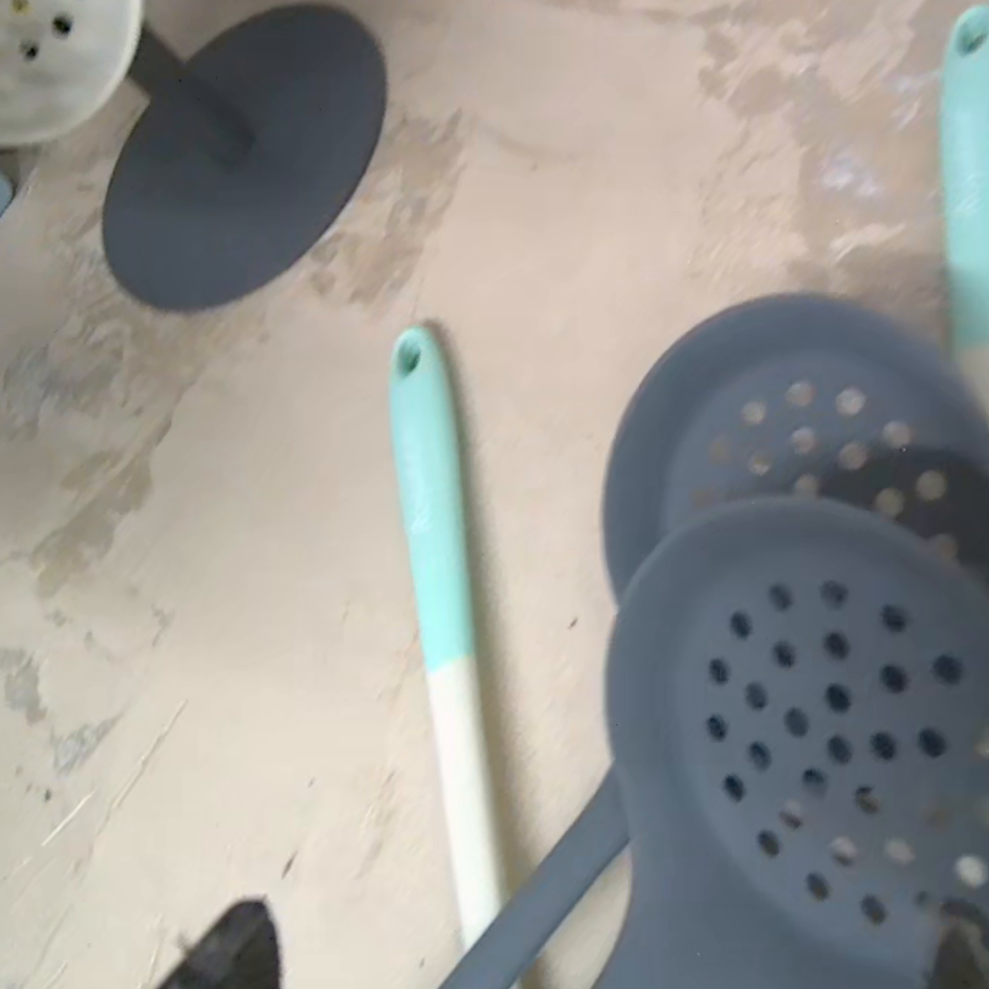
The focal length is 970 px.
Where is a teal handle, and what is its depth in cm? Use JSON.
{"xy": [419, 390], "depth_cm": 30.4}
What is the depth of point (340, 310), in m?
0.349
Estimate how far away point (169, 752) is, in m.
0.305
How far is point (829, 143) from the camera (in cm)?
29.6
